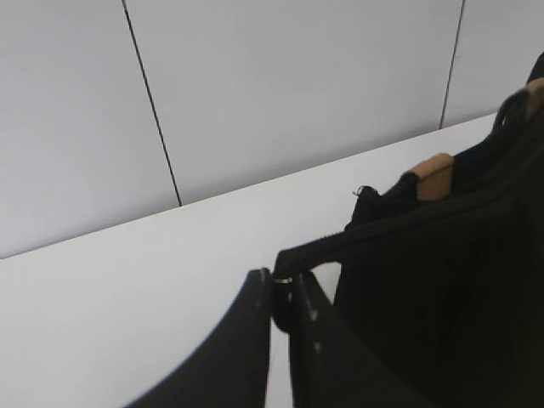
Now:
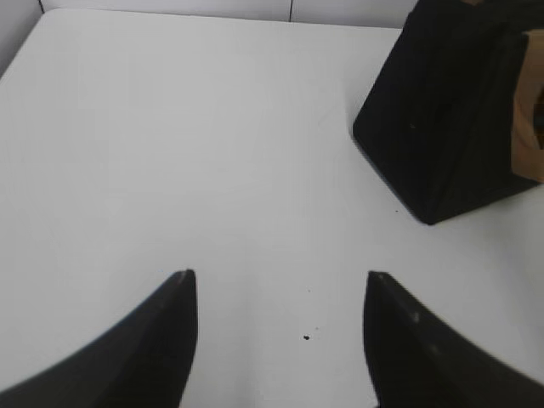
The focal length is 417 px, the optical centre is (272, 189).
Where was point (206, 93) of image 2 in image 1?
[75, 395]
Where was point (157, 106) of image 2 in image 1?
out of view
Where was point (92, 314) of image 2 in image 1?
out of view
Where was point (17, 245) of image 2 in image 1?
out of view
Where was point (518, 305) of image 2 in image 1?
out of view
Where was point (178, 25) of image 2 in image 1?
[23, 270]
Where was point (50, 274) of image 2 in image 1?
out of view
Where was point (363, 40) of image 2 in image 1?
[282, 200]
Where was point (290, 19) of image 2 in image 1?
[182, 198]
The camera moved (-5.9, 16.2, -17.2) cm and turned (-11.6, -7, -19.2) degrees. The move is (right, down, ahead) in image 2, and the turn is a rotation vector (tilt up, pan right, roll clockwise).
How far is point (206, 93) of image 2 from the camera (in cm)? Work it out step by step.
In image 1: (75, 395)
Lens distortion: small
Without the rotation = (75, 395) rotated by (11.6, 7, 19.2) degrees = (106, 234)
Parallax in y = 234 - 93 = 141 px
Pixels from centre = 234 - 189 = 45 px
Depth = (focal length * move down - pixels from centre * move ahead) / parallax = (417 * 16.2 - 45 * (-17.2)) / 141 = (6755.4 - (-774)) / 141 = 7529.4 / 141 = 53.4 cm
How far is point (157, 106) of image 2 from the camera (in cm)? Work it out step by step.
In image 1: out of view, so can't triangulate
Estimated depth ~ 51.2 cm
